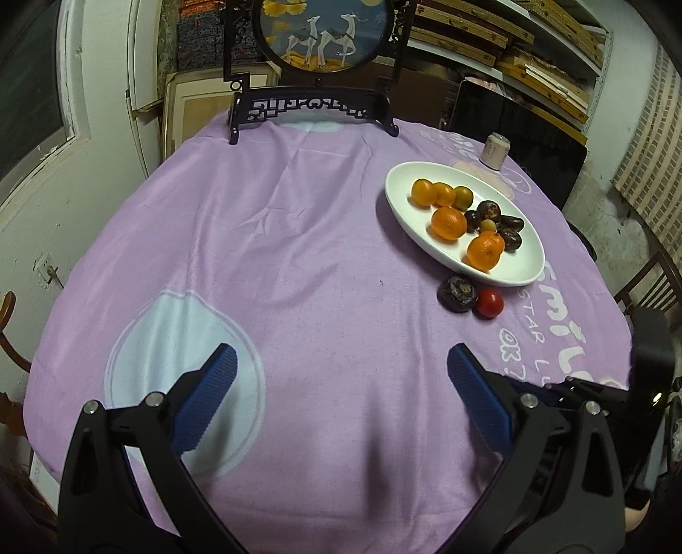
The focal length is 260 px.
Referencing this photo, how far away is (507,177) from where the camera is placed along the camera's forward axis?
0.538m

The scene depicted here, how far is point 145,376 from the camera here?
14.4 centimetres

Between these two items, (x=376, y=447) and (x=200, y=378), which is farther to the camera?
(x=376, y=447)

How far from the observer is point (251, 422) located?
0.500ft

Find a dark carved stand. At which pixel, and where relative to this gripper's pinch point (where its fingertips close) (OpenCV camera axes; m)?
(313,102), offset (-0.062, -0.418, 0.379)

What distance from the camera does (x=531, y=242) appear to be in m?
0.324

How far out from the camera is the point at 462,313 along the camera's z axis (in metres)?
0.248

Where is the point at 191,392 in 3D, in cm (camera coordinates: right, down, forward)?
(-5.2, 4.2, 7.3)

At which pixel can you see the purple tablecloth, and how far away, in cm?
[299,222], 29.4 cm

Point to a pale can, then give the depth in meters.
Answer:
[493, 150], 0.530 meters

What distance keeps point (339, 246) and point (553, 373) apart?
29.0cm

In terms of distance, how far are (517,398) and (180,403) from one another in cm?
11.2

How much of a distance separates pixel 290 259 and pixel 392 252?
112mm

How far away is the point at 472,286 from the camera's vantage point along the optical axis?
9.74 inches

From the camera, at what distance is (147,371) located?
0.148 m

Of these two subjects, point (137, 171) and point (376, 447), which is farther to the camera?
point (137, 171)

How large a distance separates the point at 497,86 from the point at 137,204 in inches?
62.40

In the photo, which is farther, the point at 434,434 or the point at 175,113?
the point at 175,113

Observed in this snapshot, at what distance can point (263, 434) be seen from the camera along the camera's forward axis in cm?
14.9

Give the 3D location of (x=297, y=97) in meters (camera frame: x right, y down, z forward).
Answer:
(-0.096, -0.380, 0.479)
